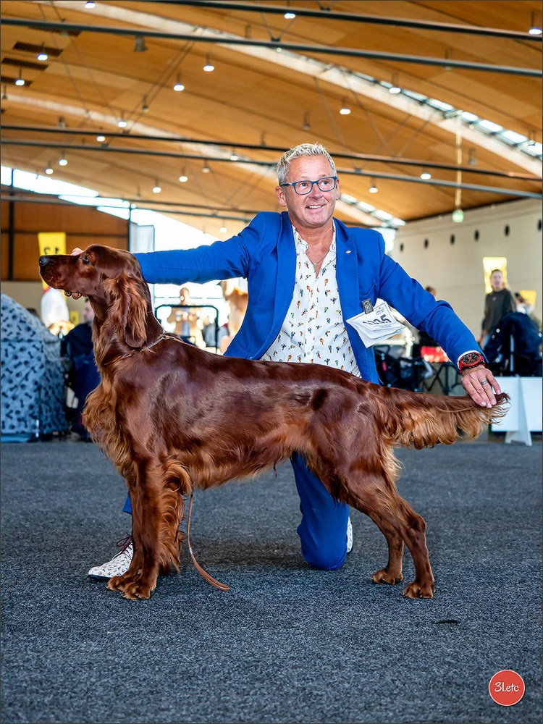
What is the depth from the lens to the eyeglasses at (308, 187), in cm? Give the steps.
Edge pixels: (280, 187), (338, 179)
Physical size across the line of sight ≈ 16.5 cm
Size in pixels = √((338 - 280)² + (187 - 179)²) = 59 px
Focal length ≈ 1680 px
Depth = focal length · physical size / size in pixels = 1680 · 16.5 / 59 = 469.8 cm
